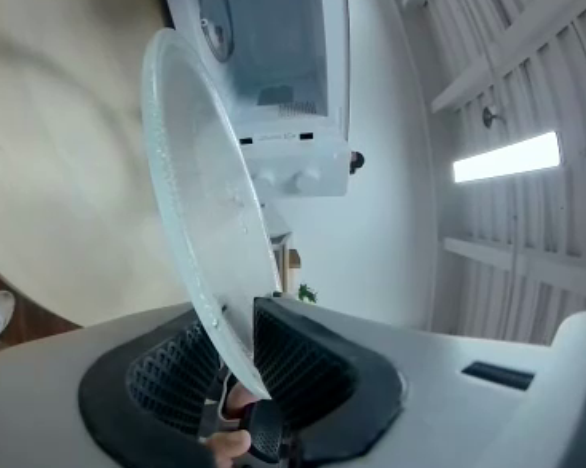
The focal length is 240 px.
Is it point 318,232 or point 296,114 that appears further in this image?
point 318,232

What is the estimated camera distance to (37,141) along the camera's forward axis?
0.103 metres

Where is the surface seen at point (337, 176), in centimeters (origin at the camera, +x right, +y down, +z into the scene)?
(7.6, -9.4, 40.1)

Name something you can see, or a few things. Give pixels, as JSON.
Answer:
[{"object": "glass plate", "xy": [200, 174]}]

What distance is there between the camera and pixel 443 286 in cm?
308.5

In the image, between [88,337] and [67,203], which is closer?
[88,337]

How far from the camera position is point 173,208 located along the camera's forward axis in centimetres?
8.6

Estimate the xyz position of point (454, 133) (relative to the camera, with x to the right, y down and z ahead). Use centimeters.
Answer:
(213.9, -117.9, 278.2)

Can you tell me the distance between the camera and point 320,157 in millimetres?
374

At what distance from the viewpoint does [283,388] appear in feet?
0.331

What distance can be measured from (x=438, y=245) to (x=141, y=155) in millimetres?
3438

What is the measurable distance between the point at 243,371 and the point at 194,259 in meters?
0.058

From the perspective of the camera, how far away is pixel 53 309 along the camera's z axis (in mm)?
132

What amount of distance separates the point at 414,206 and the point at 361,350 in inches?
128.10

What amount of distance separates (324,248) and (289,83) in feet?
8.758

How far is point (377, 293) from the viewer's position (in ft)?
10.272

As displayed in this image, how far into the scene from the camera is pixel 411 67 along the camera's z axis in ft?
8.801

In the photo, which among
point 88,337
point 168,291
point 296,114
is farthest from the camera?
point 296,114
